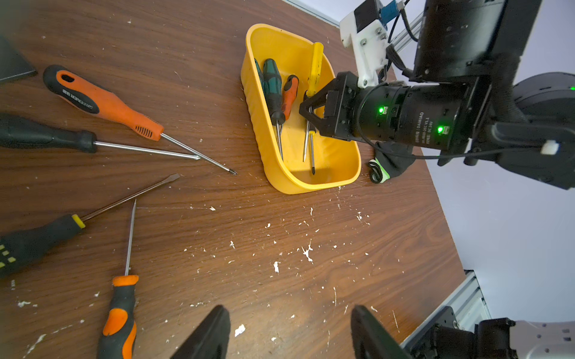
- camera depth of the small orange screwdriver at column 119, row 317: 18 cm
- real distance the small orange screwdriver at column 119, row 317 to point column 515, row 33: 37 cm
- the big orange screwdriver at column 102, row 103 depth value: 21 cm
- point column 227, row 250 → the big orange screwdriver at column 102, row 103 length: 20 cm
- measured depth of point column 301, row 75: 40 cm
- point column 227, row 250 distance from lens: 26 cm
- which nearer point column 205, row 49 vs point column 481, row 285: Point column 205, row 49
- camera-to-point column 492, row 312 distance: 58 cm
